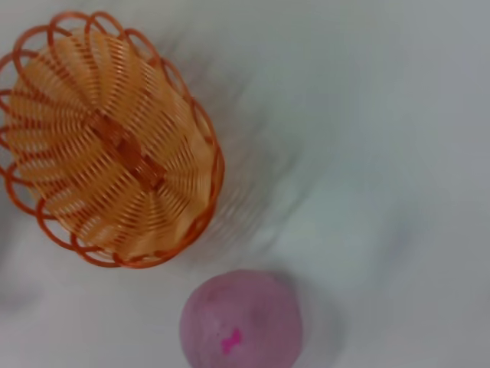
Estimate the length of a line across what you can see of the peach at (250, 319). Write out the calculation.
Physical span ~ 6.5 cm
Edge pixels: (181, 319), (302, 319)
Apparent span = 302 - 181 = 121 px
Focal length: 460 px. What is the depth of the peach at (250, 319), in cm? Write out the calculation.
Depth = focal length * physical span / apparent span = 460 * 6.5 / 121 = 24.7 cm
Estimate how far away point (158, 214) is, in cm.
28.3
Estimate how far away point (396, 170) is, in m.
0.261
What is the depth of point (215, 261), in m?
0.278
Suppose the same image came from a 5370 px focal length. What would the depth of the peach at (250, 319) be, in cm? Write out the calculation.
Depth = focal length * physical span / apparent span = 5370 * 6.5 / 121 = 288.5 cm
